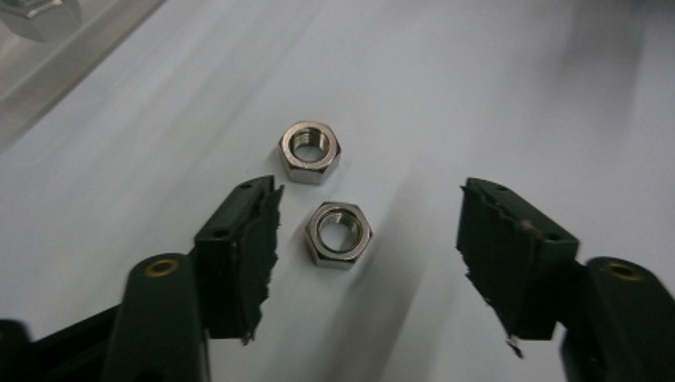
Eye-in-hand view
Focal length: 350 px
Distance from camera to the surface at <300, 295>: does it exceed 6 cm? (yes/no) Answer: yes
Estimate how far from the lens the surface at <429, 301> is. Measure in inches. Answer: Close to 4.8 in.
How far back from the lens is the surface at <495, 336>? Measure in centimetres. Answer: I'd say 12.1 cm.
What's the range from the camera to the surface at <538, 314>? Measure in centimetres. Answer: Its depth is about 7.3 cm.
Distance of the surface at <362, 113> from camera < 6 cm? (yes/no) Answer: no
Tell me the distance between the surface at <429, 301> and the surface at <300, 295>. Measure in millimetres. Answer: Best guess: 46 mm.
